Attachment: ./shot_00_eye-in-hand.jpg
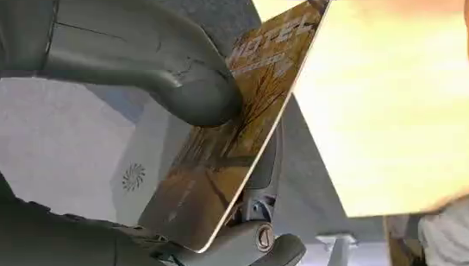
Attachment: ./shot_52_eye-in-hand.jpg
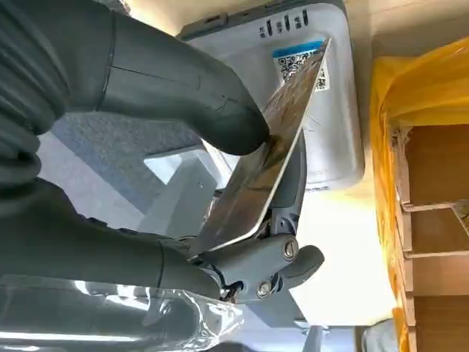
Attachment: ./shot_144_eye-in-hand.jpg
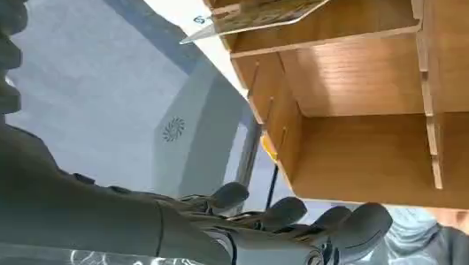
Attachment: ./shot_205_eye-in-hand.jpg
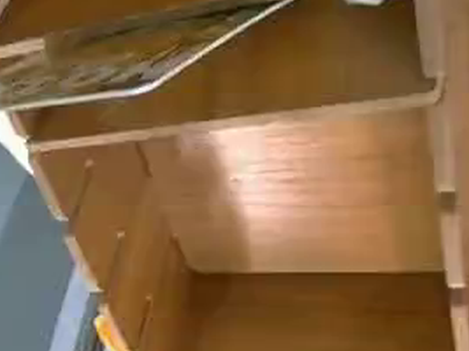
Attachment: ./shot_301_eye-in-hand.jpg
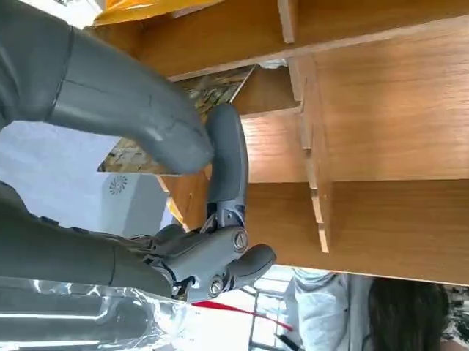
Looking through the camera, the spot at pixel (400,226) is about 20 centimeters away.
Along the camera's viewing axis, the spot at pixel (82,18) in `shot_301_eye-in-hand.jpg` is 20 centimeters out.
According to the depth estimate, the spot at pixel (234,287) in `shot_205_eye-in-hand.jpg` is 27 centimeters from the camera.
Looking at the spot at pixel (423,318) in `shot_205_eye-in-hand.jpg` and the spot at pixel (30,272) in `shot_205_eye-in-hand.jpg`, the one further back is the spot at pixel (30,272) in `shot_205_eye-in-hand.jpg`.
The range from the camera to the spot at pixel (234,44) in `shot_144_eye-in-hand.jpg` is 21 centimeters.
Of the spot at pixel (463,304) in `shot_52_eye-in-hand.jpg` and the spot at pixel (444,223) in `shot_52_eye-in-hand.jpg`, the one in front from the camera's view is the spot at pixel (444,223) in `shot_52_eye-in-hand.jpg`.
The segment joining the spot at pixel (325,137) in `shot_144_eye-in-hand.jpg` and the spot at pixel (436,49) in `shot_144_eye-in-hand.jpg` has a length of 10 centimeters.
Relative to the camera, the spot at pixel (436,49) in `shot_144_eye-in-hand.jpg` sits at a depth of 20 centimeters.
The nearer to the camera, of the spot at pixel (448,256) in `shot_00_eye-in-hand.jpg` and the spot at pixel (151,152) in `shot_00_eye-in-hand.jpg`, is the spot at pixel (448,256) in `shot_00_eye-in-hand.jpg`.
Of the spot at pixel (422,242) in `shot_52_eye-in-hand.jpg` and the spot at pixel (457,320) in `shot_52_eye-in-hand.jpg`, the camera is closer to the spot at pixel (422,242) in `shot_52_eye-in-hand.jpg`.
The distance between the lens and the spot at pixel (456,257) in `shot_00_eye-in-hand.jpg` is 50 centimeters.
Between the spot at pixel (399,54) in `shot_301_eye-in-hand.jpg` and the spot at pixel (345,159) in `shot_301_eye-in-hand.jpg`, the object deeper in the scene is the spot at pixel (345,159) in `shot_301_eye-in-hand.jpg`.
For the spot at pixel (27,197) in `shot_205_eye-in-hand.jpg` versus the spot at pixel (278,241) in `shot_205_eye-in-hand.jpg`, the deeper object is the spot at pixel (27,197) in `shot_205_eye-in-hand.jpg`.
